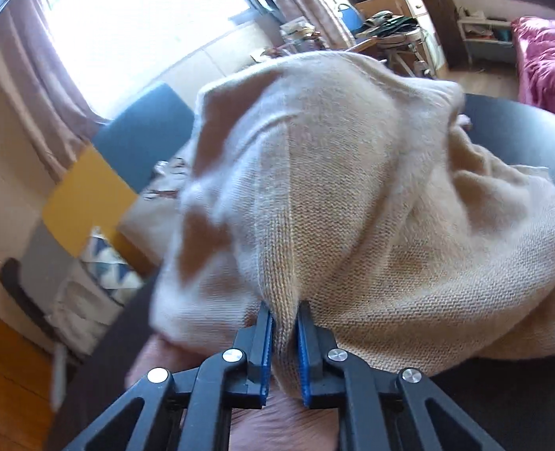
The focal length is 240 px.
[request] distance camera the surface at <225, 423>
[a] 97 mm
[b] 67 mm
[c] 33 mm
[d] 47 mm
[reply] d
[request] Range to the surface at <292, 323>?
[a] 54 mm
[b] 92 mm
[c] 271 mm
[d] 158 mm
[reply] b
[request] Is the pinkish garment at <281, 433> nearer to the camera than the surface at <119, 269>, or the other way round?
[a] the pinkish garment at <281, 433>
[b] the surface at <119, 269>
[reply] a
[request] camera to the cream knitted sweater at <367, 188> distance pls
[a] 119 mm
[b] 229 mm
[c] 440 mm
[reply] a
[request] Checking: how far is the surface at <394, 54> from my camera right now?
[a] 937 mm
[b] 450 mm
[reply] a
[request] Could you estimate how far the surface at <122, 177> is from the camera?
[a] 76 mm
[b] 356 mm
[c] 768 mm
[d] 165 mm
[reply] c
